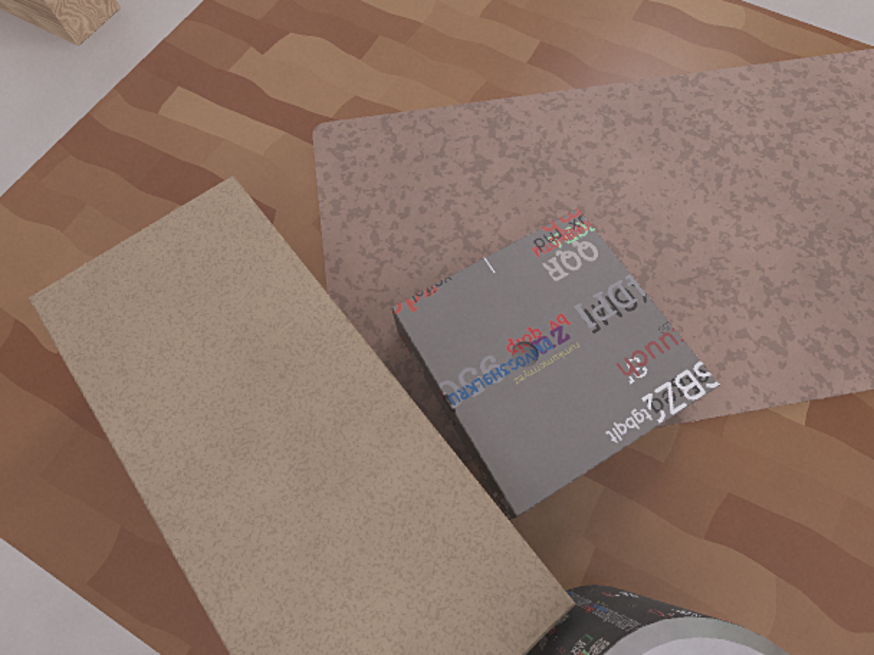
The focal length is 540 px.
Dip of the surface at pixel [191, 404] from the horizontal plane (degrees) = 0
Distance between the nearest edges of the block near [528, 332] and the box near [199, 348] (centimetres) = 0.6
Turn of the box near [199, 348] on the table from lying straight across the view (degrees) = 51
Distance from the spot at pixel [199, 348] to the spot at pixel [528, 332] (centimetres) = 13.6
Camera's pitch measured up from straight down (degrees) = 21
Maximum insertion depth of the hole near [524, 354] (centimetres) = 0.4
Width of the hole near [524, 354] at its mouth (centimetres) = 1.2
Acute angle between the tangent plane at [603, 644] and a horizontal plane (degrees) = 89
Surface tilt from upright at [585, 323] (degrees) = 90
